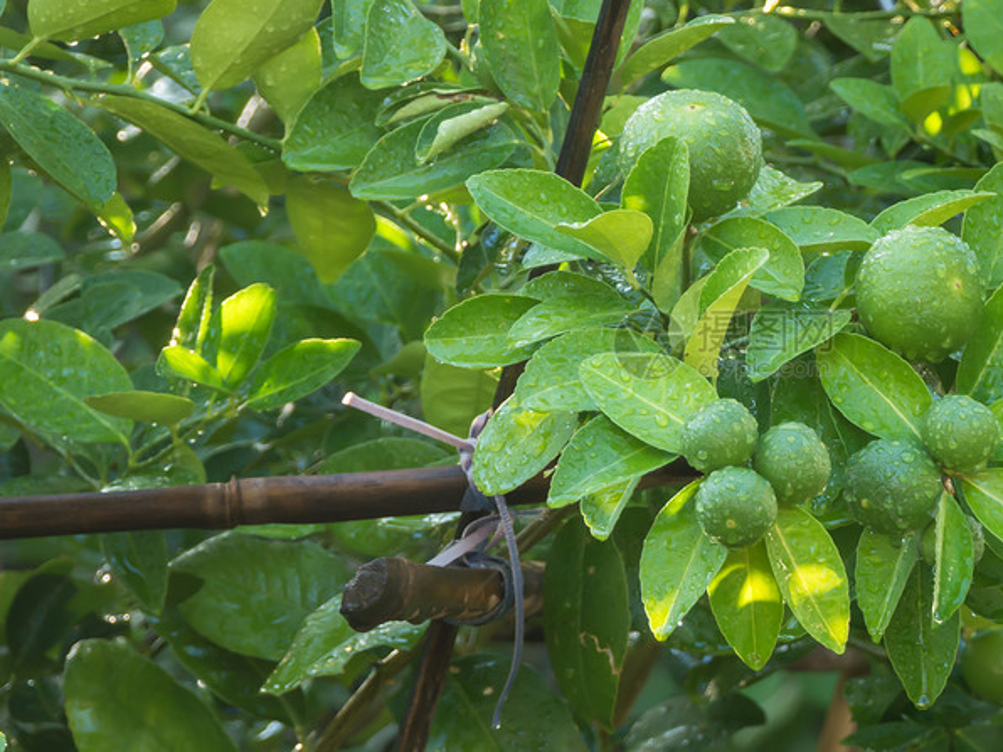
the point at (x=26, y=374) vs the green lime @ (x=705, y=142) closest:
the green lime @ (x=705, y=142)
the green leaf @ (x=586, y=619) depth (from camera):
703 millimeters
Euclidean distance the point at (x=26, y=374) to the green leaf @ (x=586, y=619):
212 millimeters
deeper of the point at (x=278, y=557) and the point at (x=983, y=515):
the point at (x=278, y=557)
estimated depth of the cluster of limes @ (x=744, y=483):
512 millimeters
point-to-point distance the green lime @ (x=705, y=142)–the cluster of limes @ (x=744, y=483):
109 millimeters
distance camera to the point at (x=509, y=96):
627 millimeters
